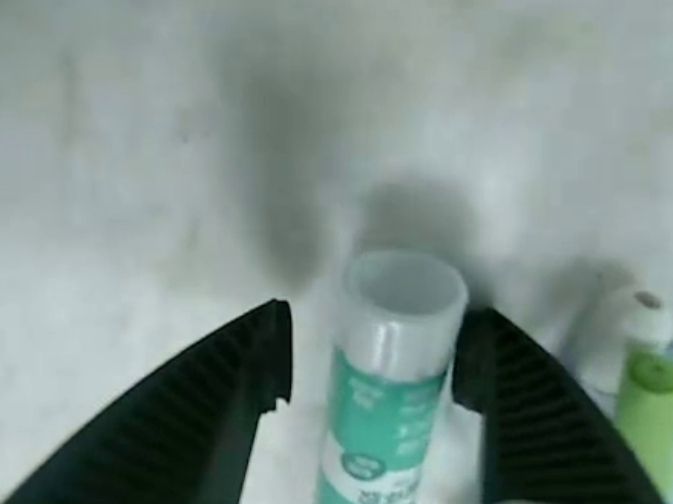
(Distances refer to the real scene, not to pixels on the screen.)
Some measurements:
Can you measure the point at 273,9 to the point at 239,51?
roughly 0.008 metres
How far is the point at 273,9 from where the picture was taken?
roughly 0.099 metres
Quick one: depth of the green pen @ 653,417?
roughly 0.111 metres
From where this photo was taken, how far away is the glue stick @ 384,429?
roughly 0.115 metres
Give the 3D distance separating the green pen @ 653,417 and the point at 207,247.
roughly 0.080 metres
